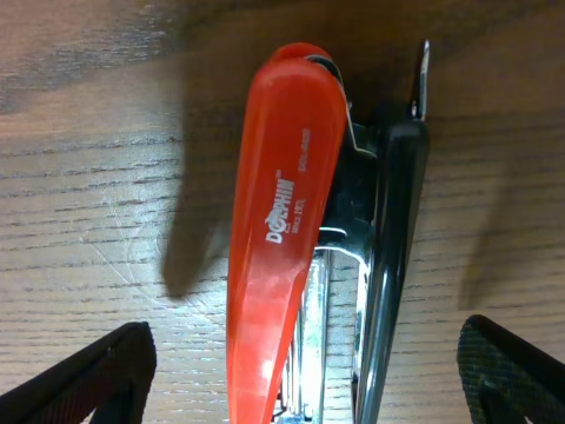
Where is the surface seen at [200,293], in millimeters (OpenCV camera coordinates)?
(-23, 23, 108)

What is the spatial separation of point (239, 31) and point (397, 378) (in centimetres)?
10.7

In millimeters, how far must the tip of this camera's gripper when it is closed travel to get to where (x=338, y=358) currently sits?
24

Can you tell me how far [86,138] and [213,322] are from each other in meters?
0.060

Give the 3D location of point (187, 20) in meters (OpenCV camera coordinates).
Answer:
(-0.018, -0.036, 0.073)

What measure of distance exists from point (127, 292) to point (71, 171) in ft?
0.123

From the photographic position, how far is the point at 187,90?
0.080 meters

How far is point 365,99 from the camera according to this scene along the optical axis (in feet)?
0.252

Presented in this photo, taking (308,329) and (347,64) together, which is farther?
(308,329)

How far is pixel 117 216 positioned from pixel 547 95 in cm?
10.0

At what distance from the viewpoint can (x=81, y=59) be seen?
79mm

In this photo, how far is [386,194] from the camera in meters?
0.065

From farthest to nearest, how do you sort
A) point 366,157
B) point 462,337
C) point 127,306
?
point 127,306, point 462,337, point 366,157

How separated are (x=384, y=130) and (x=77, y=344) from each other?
117 millimetres

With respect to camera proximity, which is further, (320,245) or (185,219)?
(185,219)

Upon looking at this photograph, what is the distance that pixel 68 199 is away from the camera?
0.318 feet

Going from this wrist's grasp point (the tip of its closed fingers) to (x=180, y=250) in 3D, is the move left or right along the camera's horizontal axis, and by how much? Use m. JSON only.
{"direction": "left", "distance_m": 0.032}

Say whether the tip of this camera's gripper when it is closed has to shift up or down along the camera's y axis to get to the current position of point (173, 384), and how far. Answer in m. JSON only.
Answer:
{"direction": "down", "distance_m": 0.023}

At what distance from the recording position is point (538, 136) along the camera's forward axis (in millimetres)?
76

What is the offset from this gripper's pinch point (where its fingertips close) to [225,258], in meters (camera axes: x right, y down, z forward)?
(-0.020, -0.022, 0.006)

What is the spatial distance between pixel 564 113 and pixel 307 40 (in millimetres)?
54

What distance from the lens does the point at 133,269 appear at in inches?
4.17

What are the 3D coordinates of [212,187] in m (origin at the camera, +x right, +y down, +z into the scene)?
(-0.016, -0.006, 0.091)

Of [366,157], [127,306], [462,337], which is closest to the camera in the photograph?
[366,157]

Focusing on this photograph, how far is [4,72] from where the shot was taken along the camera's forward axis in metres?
0.083

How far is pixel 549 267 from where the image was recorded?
91 mm

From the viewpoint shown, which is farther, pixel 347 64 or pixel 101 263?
pixel 101 263
